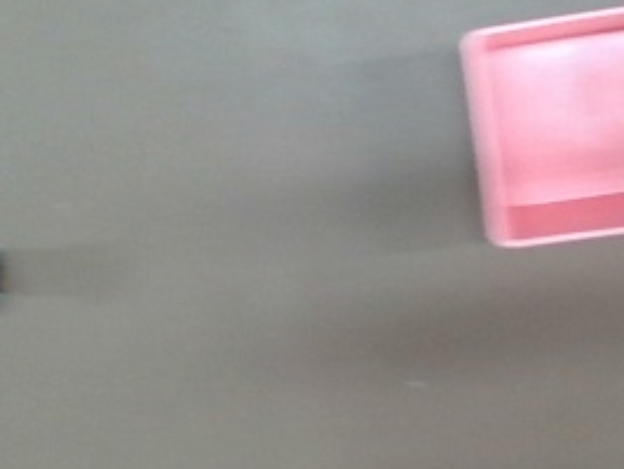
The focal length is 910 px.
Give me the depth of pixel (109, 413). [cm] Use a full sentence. The camera sees pixel (109, 413) at a depth of 57.3 centimeters.
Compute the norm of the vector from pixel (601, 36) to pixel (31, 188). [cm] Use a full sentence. Pixel (601, 36) and pixel (31, 188) sit about 34.1 centimeters from each other.
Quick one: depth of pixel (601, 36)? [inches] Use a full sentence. Along the camera's viewing axis, pixel (601, 36) is 19.1 inches out.
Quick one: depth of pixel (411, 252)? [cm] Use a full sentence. From the lens, pixel (411, 252) is about 52.5 centimeters away.
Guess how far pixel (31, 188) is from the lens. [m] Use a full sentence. Pixel (31, 188) has a depth from the camera of 0.555 meters.
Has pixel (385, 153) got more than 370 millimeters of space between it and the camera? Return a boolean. True
